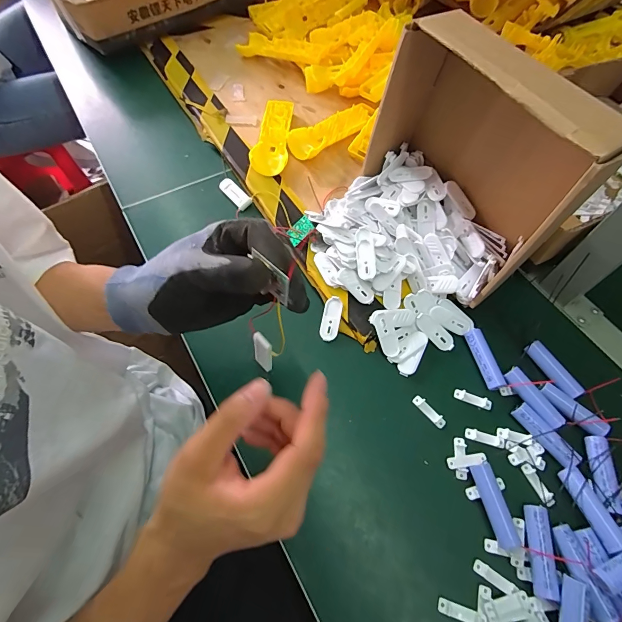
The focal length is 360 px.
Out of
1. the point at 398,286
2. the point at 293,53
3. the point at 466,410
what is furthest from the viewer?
the point at 293,53

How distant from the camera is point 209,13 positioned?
69.8 cm

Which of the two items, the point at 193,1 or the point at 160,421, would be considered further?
the point at 193,1

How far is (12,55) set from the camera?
1028mm

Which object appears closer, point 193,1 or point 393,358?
point 393,358

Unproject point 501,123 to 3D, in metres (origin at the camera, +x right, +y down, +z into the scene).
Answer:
(0.184, -0.181, 0.350)

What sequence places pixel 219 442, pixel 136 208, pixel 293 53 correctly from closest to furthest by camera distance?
pixel 219 442
pixel 136 208
pixel 293 53

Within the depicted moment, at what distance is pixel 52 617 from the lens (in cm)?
27.1

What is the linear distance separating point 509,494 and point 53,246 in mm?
481

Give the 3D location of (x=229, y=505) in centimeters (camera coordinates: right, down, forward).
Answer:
(-4.5, 10.7, 20.1)

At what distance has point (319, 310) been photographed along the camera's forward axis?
41.6cm

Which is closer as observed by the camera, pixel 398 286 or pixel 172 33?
pixel 398 286

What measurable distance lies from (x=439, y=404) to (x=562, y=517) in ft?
0.433

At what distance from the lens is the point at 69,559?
303 millimetres

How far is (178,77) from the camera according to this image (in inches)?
24.77

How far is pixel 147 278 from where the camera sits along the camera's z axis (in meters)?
0.251

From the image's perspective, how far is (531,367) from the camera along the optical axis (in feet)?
1.259

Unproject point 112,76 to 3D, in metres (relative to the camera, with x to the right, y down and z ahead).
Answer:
(-0.358, -0.423, 0.654)

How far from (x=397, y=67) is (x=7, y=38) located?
1268 mm

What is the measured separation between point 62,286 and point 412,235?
355mm

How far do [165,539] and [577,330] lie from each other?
1.468ft

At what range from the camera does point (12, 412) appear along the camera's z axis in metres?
0.240

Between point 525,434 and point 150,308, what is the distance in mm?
355
